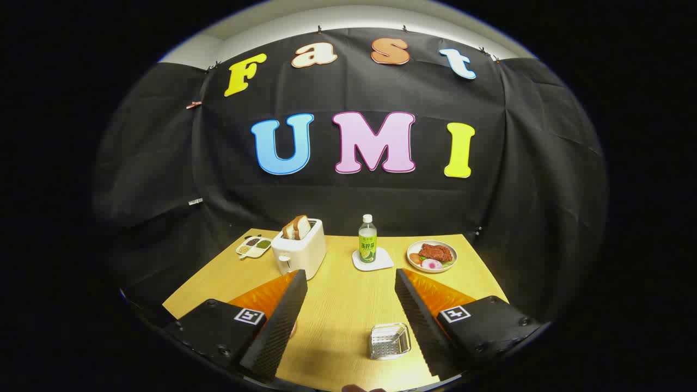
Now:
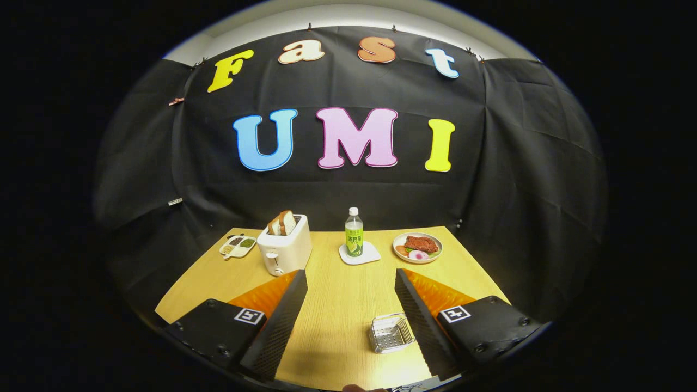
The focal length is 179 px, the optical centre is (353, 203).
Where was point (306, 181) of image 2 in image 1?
[323, 185]
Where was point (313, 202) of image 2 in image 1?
[331, 206]
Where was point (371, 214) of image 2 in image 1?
[387, 220]
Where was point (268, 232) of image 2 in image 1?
[282, 235]
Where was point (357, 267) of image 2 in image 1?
[368, 273]
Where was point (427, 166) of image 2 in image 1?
[446, 172]
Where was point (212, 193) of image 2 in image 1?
[231, 194]
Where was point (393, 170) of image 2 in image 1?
[411, 176]
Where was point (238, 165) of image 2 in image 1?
[256, 169]
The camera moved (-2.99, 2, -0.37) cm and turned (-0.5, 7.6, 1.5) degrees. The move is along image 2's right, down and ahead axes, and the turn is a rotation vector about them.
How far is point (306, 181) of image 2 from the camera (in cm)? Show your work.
Match in image 1: (323, 185)
Lens distortion: small
Corrected for the turn = (323, 185) rotated by (0.5, -7.6, -1.5) degrees = (297, 184)
Shift in x = 297 - 306 = -9 px, too small to triangulate
Depth ≈ 80.2 cm
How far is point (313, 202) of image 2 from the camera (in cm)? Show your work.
Match in image 1: (331, 206)
Lens distortion: small
Corrected for the turn = (331, 206) rotated by (0.5, -7.6, -1.5) degrees = (306, 205)
Shift in x = 306 - 313 = -7 px, too small to triangulate
Depth ≈ 84.4 cm
